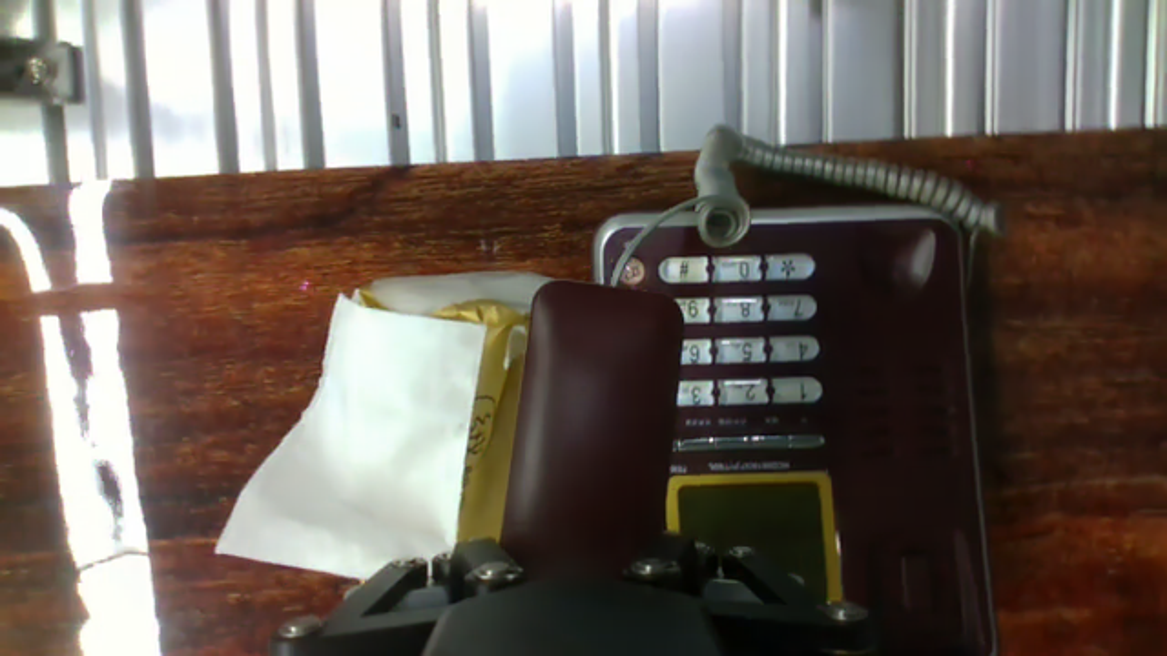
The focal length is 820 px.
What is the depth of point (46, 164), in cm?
38.7
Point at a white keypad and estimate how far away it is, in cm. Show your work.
Position in the image: (682, 270)
Edges: (659, 270), (706, 270)
Span in pixels = 706 - 659 = 47 px
Physical span ~ 2.1 cm
Depth = focal length * physical span / span in pixels = 820 * 2.1 / 47 = 36.6 cm
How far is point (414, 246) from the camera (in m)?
0.393
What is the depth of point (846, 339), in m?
0.364
